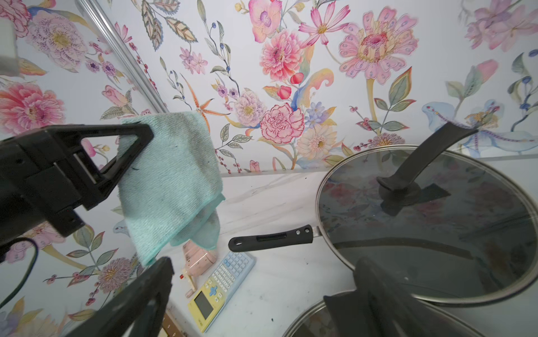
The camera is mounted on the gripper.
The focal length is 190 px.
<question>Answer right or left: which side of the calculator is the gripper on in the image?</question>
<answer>right</answer>
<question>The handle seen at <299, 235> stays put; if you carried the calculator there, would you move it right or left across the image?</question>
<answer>right</answer>
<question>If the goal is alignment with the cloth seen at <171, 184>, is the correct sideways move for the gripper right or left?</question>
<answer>left</answer>
